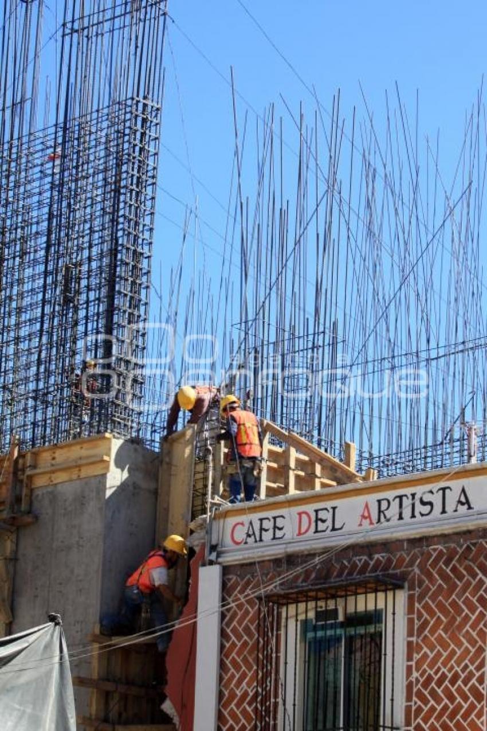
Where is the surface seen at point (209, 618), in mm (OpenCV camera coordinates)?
(-432, 3199, 18422)

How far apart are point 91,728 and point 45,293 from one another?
8412 millimetres

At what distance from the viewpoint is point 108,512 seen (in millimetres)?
20266

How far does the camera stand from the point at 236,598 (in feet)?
60.0

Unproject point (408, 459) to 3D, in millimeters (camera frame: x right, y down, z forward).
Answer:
(2609, 1488, 23047)

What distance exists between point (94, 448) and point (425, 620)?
6.12m

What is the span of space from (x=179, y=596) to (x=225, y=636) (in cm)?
164

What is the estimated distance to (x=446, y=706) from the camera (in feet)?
52.4

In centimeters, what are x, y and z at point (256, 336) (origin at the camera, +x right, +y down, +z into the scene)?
(23, -49, 2477)

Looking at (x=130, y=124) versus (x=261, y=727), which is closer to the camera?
(x=261, y=727)

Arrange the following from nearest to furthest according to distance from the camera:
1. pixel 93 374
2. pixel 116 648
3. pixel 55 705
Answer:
pixel 55 705 → pixel 116 648 → pixel 93 374

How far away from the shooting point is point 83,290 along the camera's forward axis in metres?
24.2

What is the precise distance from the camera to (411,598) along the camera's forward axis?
16672 mm

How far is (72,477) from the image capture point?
68.2 feet

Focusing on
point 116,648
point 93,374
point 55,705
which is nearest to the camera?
point 55,705

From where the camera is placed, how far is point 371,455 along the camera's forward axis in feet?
78.6

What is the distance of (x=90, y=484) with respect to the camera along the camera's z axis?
20.5 metres

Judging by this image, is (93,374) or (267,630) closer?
(267,630)

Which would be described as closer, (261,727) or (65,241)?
(261,727)

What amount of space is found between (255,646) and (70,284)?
872cm

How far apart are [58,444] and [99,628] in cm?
302

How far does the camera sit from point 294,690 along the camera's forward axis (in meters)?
17.2

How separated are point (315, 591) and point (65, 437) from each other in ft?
24.0
